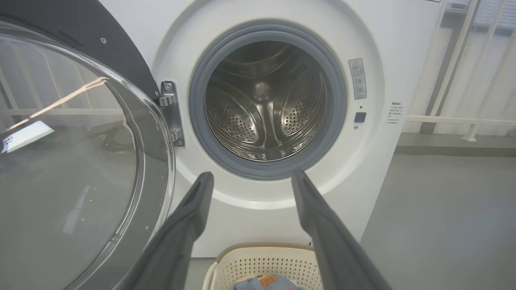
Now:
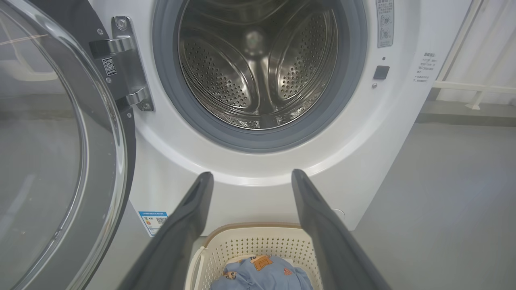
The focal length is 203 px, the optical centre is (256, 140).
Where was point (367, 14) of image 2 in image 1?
[344, 76]
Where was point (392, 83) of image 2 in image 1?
[370, 125]
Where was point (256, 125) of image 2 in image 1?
[263, 158]
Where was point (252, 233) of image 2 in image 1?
[259, 253]
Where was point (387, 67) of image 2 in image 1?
[364, 113]
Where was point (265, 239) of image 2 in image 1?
[271, 259]
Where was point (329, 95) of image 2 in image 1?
[321, 134]
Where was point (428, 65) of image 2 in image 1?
[396, 111]
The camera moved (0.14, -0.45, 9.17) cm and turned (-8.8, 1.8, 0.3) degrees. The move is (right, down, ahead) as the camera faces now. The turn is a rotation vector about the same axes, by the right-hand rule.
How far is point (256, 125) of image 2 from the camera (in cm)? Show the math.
Match in image 1: (263, 158)
Lens distortion: small
Without the rotation = (263, 158) rotated by (8.8, -1.8, -0.3) degrees = (257, 127)
Shift in y = 127 - 125 = 2 px, too small to triangulate
Depth by eye ≈ 40.5 cm
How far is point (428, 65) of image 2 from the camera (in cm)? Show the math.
Match in image 1: (396, 111)
Lens distortion: too large to triangulate
Depth by eye ≈ 30.2 cm
